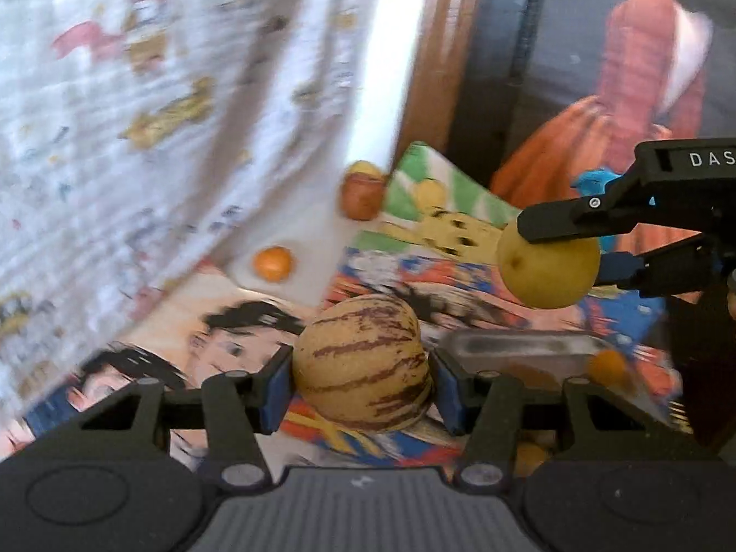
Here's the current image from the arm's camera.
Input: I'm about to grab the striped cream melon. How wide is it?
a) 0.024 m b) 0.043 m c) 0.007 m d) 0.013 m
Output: b)
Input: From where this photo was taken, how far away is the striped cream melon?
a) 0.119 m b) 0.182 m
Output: a)
